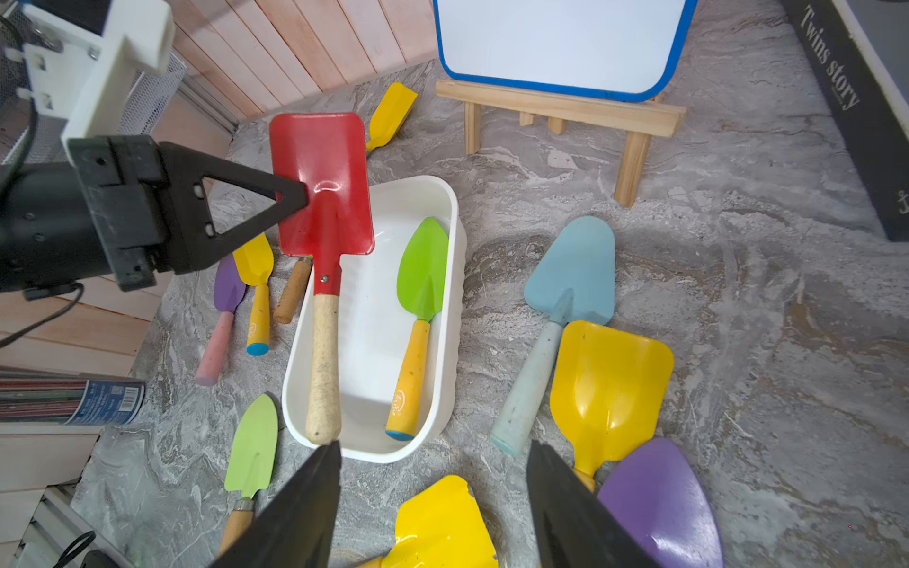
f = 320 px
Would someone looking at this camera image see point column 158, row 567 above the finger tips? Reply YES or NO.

NO

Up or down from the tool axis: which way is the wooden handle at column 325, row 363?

down

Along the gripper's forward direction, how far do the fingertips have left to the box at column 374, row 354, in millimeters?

about 216 millimeters

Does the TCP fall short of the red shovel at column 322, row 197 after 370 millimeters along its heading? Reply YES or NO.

NO

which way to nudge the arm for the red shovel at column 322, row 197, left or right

left

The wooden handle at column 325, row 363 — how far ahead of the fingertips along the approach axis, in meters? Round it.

about 0.09 meters

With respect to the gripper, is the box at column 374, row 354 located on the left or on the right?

left

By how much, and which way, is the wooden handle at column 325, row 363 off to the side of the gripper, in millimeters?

left by 71 millimeters

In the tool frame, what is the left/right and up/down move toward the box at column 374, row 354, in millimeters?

left by 70 millimeters, then down by 136 millimeters

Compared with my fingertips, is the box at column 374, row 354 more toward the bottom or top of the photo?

top

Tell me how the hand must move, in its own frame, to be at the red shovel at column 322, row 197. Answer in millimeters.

left by 82 millimeters, then up by 37 millimeters, then forward by 161 millimeters

